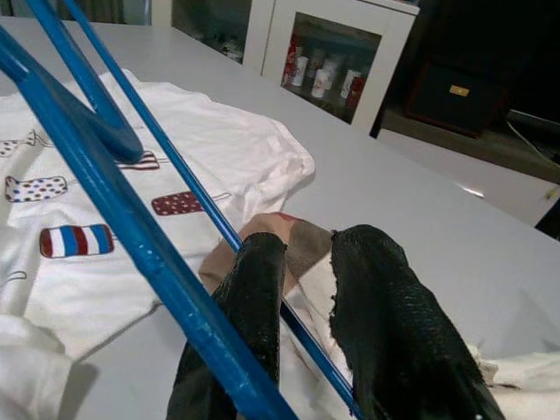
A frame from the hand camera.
Would the surface at 457,204 be farther from the viewpoint than the surface at 307,17? Yes or no?
Answer: No.
Would the surface at 291,51 be farther from the viewpoint than the surface at 103,369? Yes or no?
Answer: Yes.
Would the surface at 227,177 be farther from the viewpoint than the surface at 353,374? Yes or no?
Answer: Yes.
